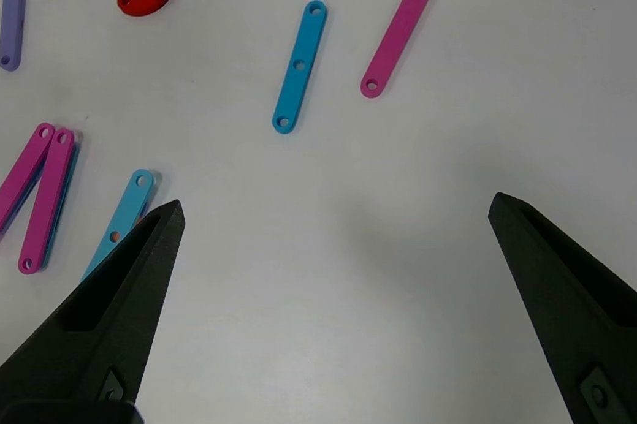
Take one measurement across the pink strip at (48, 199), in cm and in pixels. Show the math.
Actual span: about 12.8 cm
Endpoints: (28, 274), (67, 129)
Span in pixels = sqrt((67 - 28)^2 + (274 - 129)^2) = 150 px
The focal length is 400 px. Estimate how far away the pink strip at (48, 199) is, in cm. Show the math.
Depth = focal length * actual span / span in pixels = 400 * 12.8 / 150 = 34.1 cm
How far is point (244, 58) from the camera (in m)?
0.34
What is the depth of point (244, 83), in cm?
33.8
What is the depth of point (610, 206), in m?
0.27
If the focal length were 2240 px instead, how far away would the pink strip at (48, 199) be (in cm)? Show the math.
Depth = focal length * actual span / span in pixels = 2240 * 12.8 / 150 = 191.1 cm
